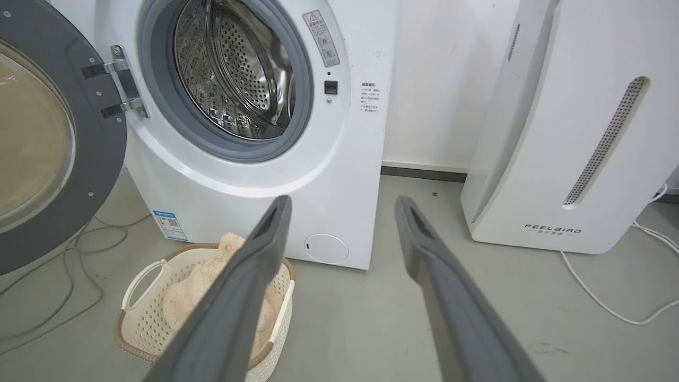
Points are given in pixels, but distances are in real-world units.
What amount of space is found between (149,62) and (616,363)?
1107 mm

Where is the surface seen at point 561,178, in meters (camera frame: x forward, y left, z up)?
(0.594, -0.520, 0.024)

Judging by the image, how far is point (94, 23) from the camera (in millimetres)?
440

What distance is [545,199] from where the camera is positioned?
2.093ft

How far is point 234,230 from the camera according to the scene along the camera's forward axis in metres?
0.681

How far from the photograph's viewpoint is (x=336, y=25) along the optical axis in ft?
1.238

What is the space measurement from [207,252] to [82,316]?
36.5 cm

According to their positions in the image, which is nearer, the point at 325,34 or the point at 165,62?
the point at 325,34

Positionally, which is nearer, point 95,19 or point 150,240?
point 95,19

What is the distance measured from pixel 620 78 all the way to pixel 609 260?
54.5cm

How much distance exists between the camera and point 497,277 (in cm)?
68.9

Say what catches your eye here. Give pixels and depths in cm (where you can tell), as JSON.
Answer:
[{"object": "white washing machine", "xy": [339, 175], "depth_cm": 51.7}, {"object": "washing machine door", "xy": [47, 138], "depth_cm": 41.0}, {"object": "cream laundry basket", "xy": [141, 278]}, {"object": "white FEELBIRD appliance", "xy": [572, 132], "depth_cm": 53.0}]

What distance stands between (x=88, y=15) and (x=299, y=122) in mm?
413

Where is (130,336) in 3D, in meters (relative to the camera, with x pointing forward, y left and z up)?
(0.445, 0.367, -0.262)

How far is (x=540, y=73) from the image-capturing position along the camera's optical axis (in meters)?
0.514

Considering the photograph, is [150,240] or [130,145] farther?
[150,240]

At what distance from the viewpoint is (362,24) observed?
14.32 inches

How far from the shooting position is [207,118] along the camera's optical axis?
60.6cm
